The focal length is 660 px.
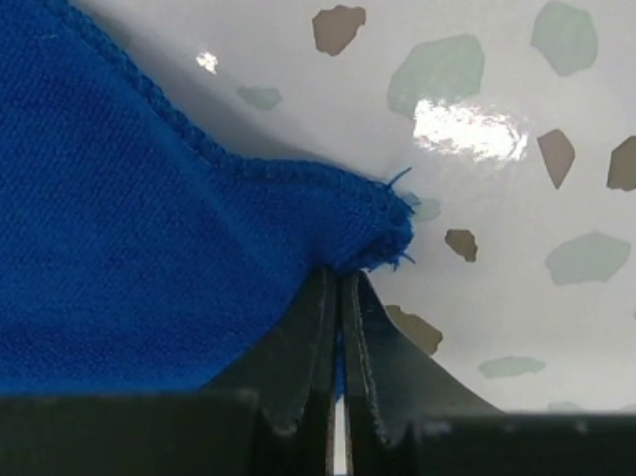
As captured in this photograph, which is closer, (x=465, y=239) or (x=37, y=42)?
(x=37, y=42)

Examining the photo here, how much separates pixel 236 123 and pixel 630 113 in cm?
8.1

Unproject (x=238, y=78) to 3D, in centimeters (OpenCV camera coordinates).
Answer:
(-1.6, -3.1, 12.8)

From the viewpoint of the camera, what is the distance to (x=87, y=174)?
136 millimetres

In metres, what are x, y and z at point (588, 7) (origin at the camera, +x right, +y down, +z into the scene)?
(0.052, -0.044, 0.120)

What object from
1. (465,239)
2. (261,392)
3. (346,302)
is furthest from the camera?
(465,239)

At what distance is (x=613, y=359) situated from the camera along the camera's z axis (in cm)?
16.6

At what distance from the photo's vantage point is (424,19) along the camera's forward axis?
0.400 feet

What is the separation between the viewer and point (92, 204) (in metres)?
0.139

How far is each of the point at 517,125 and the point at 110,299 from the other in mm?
98

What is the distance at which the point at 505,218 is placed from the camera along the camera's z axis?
14.5cm

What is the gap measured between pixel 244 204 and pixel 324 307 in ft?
0.106

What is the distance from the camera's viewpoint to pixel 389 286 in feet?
0.505

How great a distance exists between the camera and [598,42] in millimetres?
124

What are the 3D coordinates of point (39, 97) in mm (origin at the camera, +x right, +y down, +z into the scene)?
(-54, -27, 127)

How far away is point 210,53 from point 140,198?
0.113 ft

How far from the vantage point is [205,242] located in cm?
14.4

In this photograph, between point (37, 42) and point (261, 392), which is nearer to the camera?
point (261, 392)

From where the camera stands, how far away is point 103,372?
162 millimetres

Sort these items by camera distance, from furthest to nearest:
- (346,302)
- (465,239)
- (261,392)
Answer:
(465,239) → (346,302) → (261,392)

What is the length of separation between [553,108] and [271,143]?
0.192 ft

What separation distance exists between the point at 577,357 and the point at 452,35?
9.1 centimetres

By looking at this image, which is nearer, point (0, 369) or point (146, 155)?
point (146, 155)
